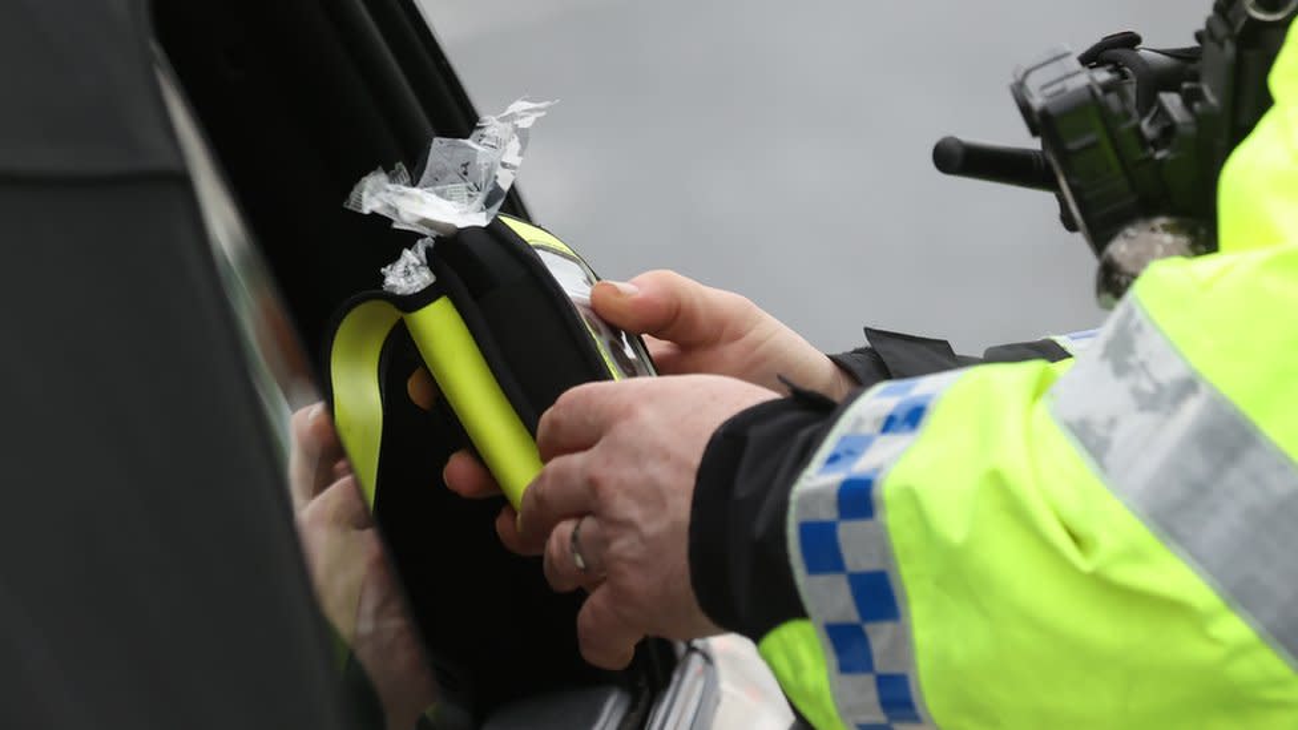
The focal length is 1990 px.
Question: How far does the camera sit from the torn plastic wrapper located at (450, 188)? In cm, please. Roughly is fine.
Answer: 80

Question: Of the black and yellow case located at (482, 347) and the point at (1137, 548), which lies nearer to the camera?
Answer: point at (1137, 548)

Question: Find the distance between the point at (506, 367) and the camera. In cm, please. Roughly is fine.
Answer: 78

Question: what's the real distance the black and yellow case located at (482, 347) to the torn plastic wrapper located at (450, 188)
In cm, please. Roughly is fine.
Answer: 7

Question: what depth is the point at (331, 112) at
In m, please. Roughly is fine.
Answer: 0.84

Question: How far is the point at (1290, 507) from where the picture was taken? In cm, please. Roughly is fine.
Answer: 56

